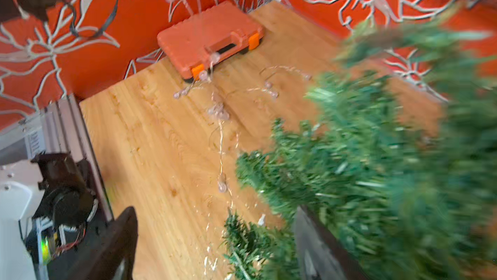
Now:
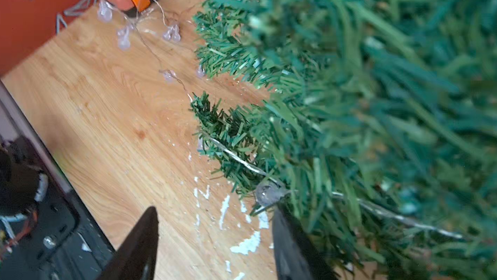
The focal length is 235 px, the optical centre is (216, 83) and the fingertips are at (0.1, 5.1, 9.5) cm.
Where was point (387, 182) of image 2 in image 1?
out of view
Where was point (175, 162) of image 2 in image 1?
[195, 227]
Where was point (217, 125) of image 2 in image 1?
[238, 241]
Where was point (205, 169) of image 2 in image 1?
[217, 243]
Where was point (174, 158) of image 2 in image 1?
[195, 224]
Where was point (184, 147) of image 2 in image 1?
[205, 216]
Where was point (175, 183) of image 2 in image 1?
[191, 246]
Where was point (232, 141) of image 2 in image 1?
[246, 258]
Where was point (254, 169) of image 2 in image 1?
out of view
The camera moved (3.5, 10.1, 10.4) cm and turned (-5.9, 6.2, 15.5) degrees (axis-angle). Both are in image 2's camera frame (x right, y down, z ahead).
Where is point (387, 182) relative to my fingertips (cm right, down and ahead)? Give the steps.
Same point in image 1: out of view, so can't triangulate
Depth: about 7.8 cm
Right of the camera: about 5.6 cm
Down from the camera: about 3.0 cm
From the fingertips = (right, down, depth) - fingertips = (5.6, 3.0, 7.8) - (0.1, 5.1, 9.5) = (5.5, -2.1, -1.7) cm
Is that point where the fingertips would close? no
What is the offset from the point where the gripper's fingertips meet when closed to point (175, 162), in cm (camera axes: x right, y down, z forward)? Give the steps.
Same point in image 1: (195, 227)
Lens distortion: small, but non-square pixels can throw off triangulation
Depth: about 34.9 cm
Right of the camera: about -6.1 cm
Down from the camera: about 10.8 cm
From the fingertips = (right, down, depth) - fingertips = (-6.1, 10.8, 34.9) - (0.1, 5.1, 9.5) = (-6.2, 5.7, 25.4) cm
Is that point where the fingertips would close? no
